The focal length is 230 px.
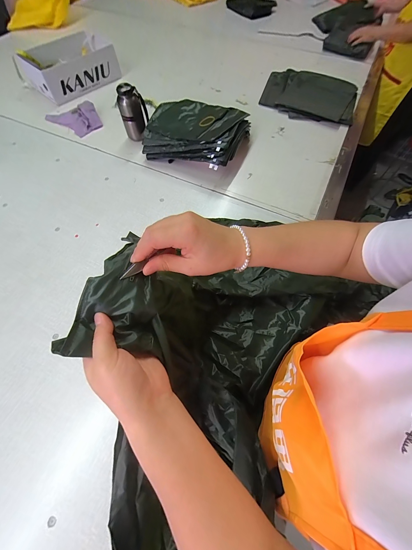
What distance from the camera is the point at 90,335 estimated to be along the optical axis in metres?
0.225

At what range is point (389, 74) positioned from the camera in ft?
4.174

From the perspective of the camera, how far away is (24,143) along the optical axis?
2.851ft

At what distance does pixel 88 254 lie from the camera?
25.35 inches

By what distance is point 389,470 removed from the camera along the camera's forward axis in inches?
5.98

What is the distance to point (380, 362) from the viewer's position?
0.197m

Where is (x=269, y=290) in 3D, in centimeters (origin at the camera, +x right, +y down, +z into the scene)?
(15.0, 3.7, 53.8)

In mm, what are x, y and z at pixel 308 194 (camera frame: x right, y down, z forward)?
(330, -259, 738)

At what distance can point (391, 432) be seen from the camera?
0.545 feet

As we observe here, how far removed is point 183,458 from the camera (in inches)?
8.27

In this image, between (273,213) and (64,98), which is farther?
(64,98)

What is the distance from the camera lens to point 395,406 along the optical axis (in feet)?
0.571

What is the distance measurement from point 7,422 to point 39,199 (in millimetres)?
627

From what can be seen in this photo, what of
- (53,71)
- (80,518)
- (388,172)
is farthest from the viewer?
(388,172)

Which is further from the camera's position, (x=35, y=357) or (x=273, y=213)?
(x=273, y=213)

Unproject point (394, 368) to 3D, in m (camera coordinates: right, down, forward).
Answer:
(0.154, 0.076, 0.186)

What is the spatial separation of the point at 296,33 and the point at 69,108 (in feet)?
4.842

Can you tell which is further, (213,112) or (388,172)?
(388,172)

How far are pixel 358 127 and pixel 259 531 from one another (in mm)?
1242

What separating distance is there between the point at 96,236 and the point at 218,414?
569 mm

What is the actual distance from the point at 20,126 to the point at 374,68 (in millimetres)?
1883

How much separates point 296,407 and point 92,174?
0.881 meters

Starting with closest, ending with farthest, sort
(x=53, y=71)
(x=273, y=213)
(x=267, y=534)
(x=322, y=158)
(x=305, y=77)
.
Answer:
(x=267, y=534) → (x=273, y=213) → (x=322, y=158) → (x=53, y=71) → (x=305, y=77)
